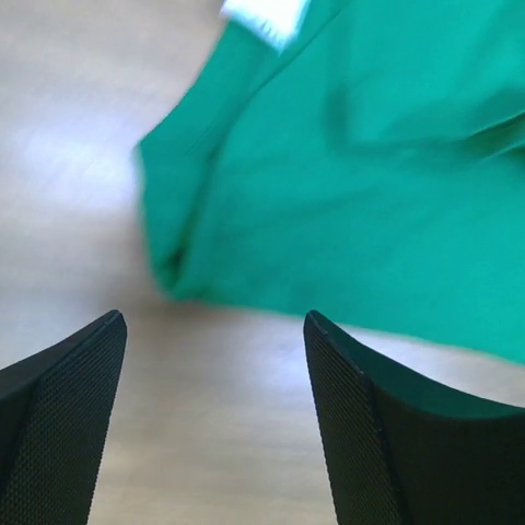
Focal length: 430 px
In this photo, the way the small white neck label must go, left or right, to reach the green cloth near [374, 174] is right.
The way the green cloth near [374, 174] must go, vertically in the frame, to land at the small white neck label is up.
